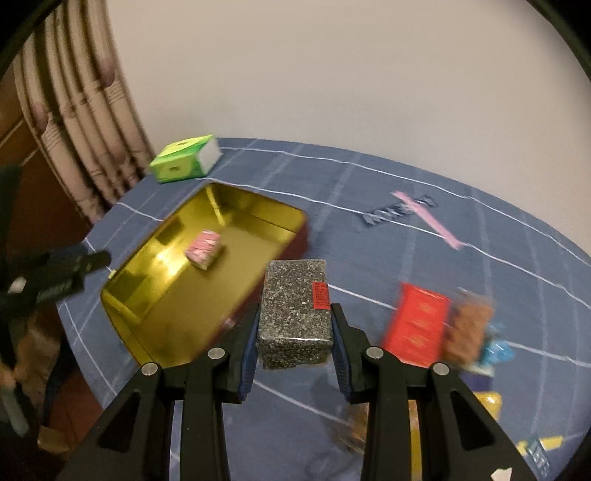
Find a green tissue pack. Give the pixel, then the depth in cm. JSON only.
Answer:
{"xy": [177, 162], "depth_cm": 39.5}

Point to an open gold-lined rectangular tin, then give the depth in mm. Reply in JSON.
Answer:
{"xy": [258, 210], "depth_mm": 306}

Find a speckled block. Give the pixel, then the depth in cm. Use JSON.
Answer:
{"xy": [293, 314], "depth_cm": 10.4}

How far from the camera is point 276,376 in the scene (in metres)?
0.192

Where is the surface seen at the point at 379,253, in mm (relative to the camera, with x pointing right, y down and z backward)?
(103, 3, -266)

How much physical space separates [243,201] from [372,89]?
0.299 meters

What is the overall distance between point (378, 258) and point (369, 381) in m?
0.212

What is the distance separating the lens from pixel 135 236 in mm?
338

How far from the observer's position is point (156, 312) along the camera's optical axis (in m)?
0.244

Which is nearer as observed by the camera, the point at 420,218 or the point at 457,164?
the point at 420,218

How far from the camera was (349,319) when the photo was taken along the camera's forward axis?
8.68 inches

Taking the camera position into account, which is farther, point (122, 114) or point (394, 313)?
point (122, 114)

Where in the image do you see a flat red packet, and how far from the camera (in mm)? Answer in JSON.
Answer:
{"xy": [417, 321], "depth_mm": 190}

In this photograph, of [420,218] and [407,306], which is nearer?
[407,306]

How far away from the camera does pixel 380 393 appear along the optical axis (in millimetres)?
55

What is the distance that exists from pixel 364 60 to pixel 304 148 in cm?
22.6

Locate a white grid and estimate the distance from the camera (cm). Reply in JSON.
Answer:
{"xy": [281, 414], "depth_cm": 16.8}

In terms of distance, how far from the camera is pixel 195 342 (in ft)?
0.717

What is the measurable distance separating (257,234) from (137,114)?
847mm

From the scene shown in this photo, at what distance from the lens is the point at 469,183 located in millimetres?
332

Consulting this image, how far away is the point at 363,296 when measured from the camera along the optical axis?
9.25 inches

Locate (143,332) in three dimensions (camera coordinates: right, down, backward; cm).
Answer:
(-19.1, 10.2, -22.7)
